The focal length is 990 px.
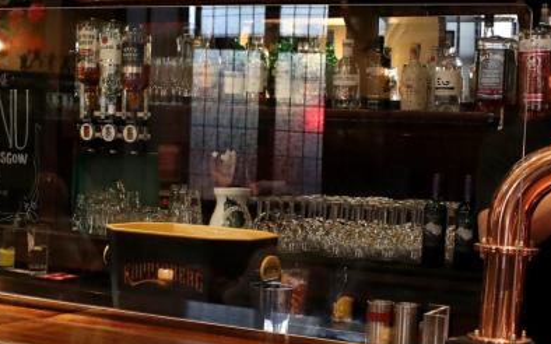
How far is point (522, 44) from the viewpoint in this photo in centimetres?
230

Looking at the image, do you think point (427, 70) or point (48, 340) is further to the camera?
point (427, 70)

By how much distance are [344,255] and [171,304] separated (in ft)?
1.26

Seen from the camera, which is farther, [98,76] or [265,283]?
[98,76]

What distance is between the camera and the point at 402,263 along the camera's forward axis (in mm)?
2215

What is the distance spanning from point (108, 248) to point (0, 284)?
15.4 inches

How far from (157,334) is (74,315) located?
0.28 m

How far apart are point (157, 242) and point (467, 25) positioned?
97 cm

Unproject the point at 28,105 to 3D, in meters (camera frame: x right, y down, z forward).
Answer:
(-0.62, -0.17, 2.67)

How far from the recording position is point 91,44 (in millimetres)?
2633

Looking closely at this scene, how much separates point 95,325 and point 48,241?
0.62 metres

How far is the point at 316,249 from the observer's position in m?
2.15

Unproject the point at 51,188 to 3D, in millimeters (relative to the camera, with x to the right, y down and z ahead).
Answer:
(-563, 44, 2624)

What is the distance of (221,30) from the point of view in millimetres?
2375

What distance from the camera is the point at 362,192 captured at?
2.27 m

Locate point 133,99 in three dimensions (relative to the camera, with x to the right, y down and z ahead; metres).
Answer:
(-0.35, -0.18, 2.57)

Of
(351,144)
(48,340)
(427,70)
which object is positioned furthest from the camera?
(427,70)

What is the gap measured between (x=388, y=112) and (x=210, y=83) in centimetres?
43

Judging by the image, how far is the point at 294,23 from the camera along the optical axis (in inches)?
89.5

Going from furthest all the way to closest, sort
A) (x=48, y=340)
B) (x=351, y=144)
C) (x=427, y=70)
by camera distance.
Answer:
(x=427, y=70) > (x=351, y=144) > (x=48, y=340)

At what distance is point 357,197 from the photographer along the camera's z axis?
2.27 metres

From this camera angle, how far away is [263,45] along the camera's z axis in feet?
7.67
